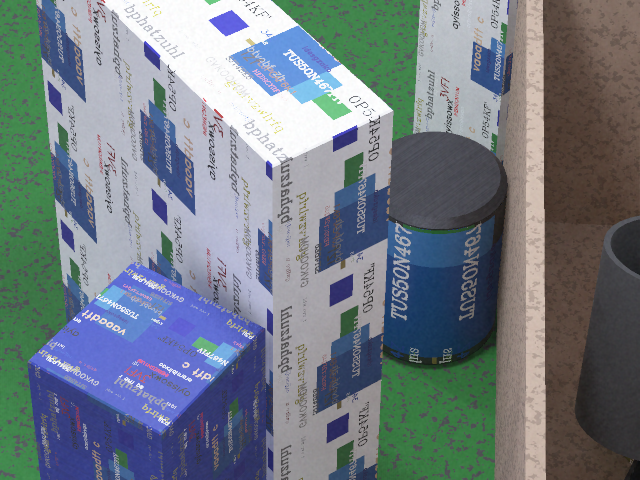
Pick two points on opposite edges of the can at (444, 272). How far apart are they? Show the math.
True span ≈ 12.5 cm
Endpoints: (440, 363), (451, 133)
Span in pixels = √((451 − 440)² + (363 − 133)²) = 230 px
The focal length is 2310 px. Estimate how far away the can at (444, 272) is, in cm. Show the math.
Depth = focal length × true span / span in pixels = 2310 × 12.5 / 230 = 125.5 cm
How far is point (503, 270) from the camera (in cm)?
122.1
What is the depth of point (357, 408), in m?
1.08
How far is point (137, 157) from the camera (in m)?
1.05
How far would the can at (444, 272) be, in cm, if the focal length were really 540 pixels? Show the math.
Depth = focal length × true span / span in pixels = 540 × 12.5 / 230 = 29.3 cm
